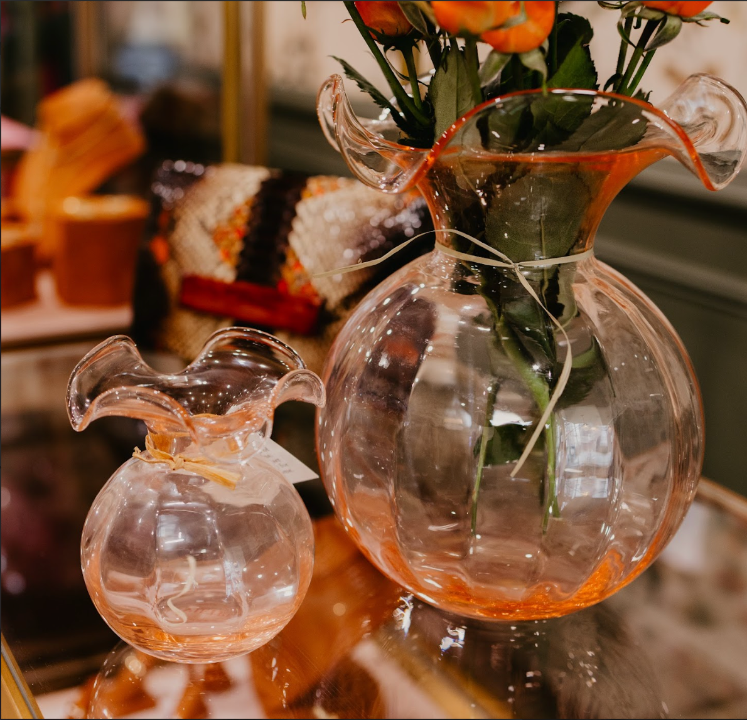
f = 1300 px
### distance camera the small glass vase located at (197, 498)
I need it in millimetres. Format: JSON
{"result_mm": 471}

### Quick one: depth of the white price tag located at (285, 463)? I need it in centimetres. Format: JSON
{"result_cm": 63.0}

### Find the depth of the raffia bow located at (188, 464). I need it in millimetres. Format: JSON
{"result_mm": 476}

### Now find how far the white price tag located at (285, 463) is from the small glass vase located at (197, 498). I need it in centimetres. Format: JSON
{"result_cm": 16.1}

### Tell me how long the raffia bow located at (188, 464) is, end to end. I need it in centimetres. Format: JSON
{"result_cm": 4.0}

